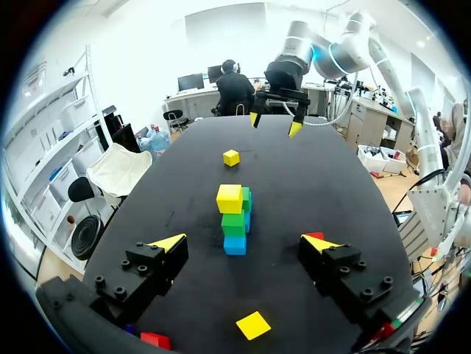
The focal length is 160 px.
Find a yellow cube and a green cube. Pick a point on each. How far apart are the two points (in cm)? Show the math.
Yellow cube: at (229, 198), depth ≈ 20.2 cm
Green cube: at (232, 224), depth ≈ 20.6 cm
Offset across the image ≈ 3.6 cm
Depth offset = 20.6 − 20.2 = 0.4 cm
Distance = √(offset across the image² + depth offset²) = √(3.6² + 0.4²) = 3.6 cm
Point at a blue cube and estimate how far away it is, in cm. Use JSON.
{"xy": [234, 245], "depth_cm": 21.0}
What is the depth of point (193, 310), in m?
0.156
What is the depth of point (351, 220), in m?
0.245
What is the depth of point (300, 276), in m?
0.188
